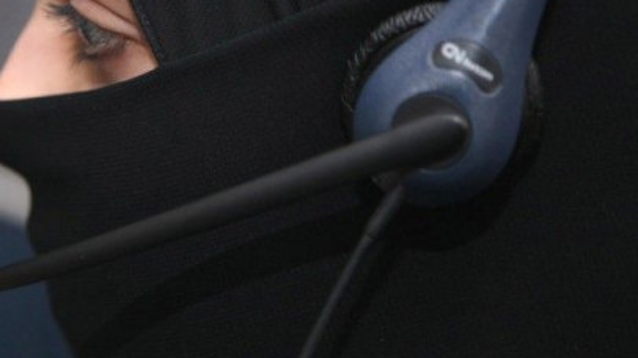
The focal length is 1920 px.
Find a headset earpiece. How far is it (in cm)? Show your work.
Position in the image: (399, 36)
Endpoints: (359, 46), (541, 124)
Size in the image = √((541 − 359)² + (124 − 46)²) = 198 px
Real size ≈ 4.1 cm
Depth = focal length × real size ÷ size in the image = 1920 × 4.1 ÷ 198 = 39.8 cm
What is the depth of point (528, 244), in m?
0.396
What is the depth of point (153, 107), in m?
0.431
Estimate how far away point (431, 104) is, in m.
0.384
